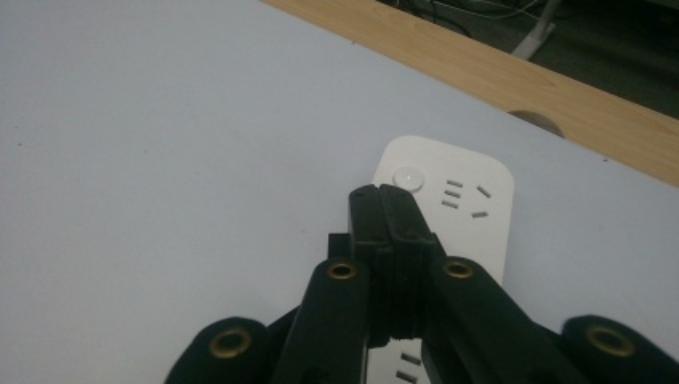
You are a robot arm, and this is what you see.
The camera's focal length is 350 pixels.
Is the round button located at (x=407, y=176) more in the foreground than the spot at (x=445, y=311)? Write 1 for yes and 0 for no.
0

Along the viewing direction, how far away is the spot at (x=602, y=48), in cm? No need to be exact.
Close to 121 centimeters.

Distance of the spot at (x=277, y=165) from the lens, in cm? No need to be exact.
The camera is 21 centimeters from the spot at (x=277, y=165).

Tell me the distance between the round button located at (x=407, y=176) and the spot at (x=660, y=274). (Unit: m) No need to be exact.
It comes to 0.14 meters.

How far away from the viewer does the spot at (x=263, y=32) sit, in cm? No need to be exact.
Roughly 28 centimeters from the viewpoint.

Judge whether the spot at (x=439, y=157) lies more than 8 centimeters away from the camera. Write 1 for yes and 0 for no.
1

